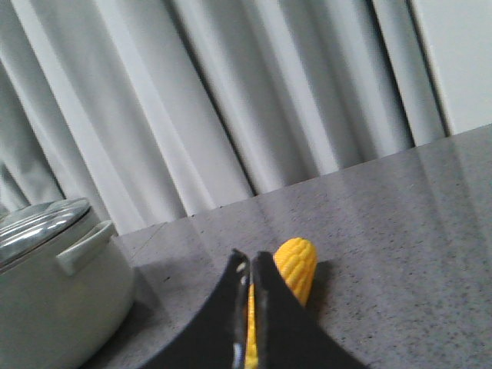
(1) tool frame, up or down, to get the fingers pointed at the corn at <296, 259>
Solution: down
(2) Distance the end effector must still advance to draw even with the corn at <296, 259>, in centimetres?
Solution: 20.3
